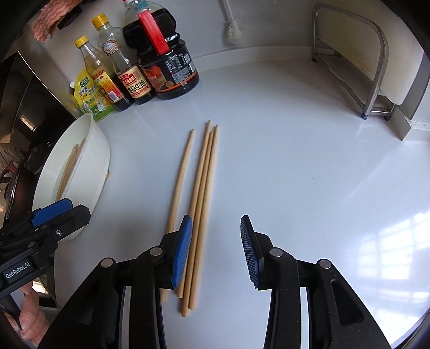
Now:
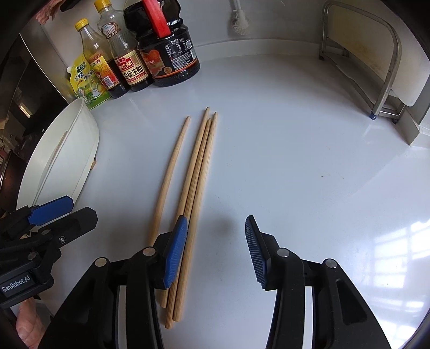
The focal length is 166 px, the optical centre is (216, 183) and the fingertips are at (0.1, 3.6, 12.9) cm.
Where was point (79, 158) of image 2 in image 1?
[93, 171]
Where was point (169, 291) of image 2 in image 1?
[185, 284]
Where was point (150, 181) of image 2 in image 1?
[162, 190]
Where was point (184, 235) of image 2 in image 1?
[189, 234]
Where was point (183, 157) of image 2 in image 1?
[191, 166]
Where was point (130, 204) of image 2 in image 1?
[144, 211]
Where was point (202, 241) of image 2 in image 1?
[212, 239]
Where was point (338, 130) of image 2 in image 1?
[330, 133]
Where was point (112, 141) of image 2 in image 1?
[123, 153]
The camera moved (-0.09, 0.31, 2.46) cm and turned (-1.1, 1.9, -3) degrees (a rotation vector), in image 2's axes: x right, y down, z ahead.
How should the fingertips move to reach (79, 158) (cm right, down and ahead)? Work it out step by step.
Same point in image 1: (93, 171)
Lens distortion: too large to triangulate
Depth ≈ 17.7 cm
Right of the camera ≈ -19.9 cm
Down from the camera ≈ -3.6 cm
Offset = (right, down, depth) − fingertips = (-19.9, -3.6, 17.7) − (0.1, 3.6, 12.9) = (-20.0, -7.2, 4.8) cm
Would closing now pinch that exact spot? no
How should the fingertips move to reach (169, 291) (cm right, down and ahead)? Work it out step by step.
Same point in image 1: (185, 284)
Lens distortion: too large to triangulate
Depth ≈ 12.1 cm
Right of the camera ≈ -4.1 cm
Down from the camera ≈ 9.7 cm
Offset = (right, down, depth) − fingertips = (-4.1, 9.7, 12.1) − (0.1, 3.6, 12.9) = (-4.2, 6.1, -0.8) cm
Would closing now pinch that exact spot? no
